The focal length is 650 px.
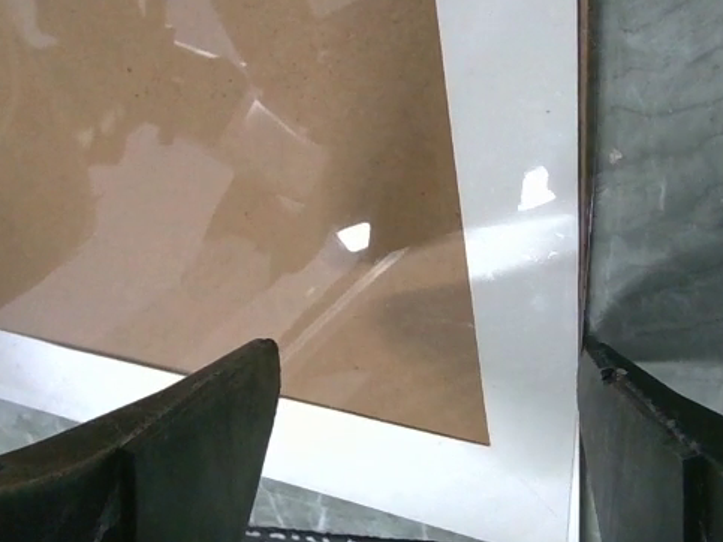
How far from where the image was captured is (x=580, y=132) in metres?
0.116

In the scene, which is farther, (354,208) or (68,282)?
(68,282)

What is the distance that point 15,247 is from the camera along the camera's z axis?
9.28 inches

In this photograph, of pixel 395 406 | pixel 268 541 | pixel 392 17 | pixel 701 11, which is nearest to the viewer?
pixel 701 11

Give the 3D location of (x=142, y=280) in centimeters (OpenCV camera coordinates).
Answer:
(-6.7, 0.3, 21.4)

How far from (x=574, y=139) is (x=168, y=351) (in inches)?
6.49

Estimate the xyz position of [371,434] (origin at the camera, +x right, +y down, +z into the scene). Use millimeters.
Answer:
(4, 52, 209)

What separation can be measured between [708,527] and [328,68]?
0.106 meters

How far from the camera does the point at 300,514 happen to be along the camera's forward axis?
0.269 meters

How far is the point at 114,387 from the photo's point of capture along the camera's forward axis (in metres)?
0.270

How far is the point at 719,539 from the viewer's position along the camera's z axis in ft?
0.209

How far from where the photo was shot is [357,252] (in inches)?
6.37

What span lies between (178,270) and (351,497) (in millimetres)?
105

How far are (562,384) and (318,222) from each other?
73 mm

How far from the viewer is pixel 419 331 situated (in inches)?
6.66

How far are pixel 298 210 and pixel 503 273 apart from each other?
52 mm

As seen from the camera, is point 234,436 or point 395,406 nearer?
point 234,436

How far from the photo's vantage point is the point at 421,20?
0.118 m

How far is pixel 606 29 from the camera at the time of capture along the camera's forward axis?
0.103 m

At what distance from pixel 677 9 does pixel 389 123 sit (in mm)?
59

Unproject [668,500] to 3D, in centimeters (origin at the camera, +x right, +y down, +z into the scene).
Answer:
(4.0, 3.0, 7.9)

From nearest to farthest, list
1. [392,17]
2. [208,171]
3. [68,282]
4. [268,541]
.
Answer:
1. [392,17]
2. [208,171]
3. [68,282]
4. [268,541]

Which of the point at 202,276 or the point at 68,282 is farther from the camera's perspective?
the point at 68,282
